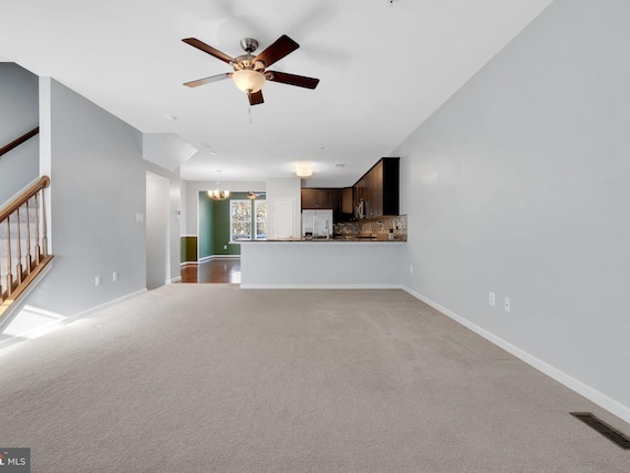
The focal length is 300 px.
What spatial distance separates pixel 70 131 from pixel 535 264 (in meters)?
4.77

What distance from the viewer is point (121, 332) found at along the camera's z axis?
305 centimetres

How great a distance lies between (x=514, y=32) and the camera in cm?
244

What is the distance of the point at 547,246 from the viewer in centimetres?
220

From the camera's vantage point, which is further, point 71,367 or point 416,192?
point 416,192

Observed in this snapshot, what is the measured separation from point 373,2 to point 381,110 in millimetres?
1895

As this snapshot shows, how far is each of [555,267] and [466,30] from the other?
1911mm

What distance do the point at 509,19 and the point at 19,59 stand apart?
4.26m

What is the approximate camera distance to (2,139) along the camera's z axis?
380 centimetres

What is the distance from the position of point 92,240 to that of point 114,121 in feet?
5.66

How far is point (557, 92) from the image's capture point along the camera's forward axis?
2.10 meters

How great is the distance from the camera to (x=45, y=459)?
4.26 ft

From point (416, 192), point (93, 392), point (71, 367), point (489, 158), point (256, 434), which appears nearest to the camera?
point (256, 434)

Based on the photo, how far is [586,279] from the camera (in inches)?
75.1

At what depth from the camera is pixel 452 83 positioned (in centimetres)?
327

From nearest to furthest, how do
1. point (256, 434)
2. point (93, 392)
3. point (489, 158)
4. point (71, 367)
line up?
point (256, 434)
point (93, 392)
point (71, 367)
point (489, 158)

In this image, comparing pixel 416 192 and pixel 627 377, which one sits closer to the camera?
pixel 627 377

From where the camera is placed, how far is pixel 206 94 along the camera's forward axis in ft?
11.3

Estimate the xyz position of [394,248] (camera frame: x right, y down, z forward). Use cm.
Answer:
(147, 23, 566)

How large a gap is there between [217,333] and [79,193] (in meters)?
2.39

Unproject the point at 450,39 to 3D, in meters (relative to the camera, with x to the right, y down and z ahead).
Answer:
(1.11, -1.62, 2.52)

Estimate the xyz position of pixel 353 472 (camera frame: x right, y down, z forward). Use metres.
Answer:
(0.16, 0.98, 1.26)
